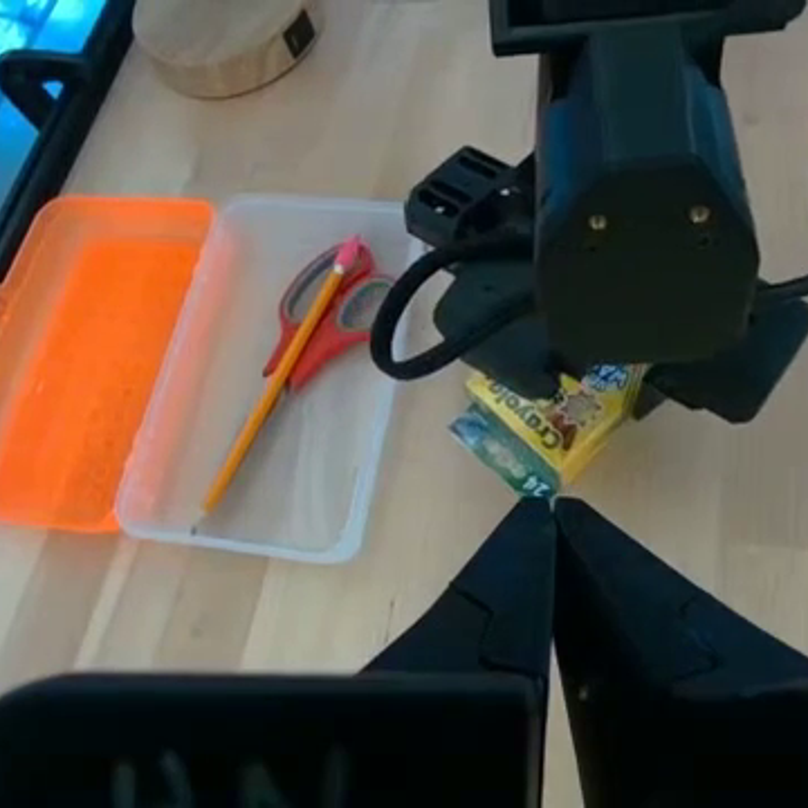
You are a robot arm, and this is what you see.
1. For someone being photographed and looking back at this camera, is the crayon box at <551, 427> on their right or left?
Left
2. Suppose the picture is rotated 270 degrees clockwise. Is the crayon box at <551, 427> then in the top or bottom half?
Top
